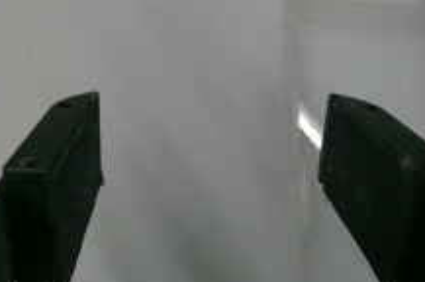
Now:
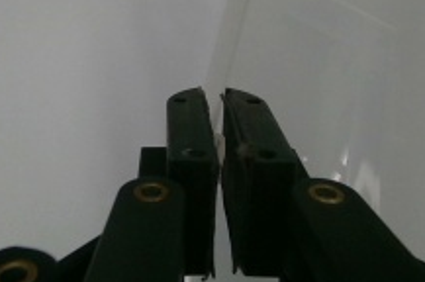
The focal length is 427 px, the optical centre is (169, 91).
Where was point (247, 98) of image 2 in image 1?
on the gripper
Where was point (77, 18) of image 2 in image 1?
out of view
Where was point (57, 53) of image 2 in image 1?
out of view
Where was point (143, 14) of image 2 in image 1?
out of view
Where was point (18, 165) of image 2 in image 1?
out of view
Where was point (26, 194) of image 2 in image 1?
out of view
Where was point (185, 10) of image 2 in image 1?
out of view
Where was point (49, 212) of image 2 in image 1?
out of view
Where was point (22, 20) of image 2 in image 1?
out of view
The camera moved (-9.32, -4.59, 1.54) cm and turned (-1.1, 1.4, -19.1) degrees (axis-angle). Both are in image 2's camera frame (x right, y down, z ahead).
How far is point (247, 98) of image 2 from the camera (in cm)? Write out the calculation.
In image 1: it moves with the camera, so can't triangulate
Depth by eye ~ 7.7 cm
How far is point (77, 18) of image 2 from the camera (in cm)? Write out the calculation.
In image 1: out of view, so can't triangulate
Depth by eye ~ 18.3 cm
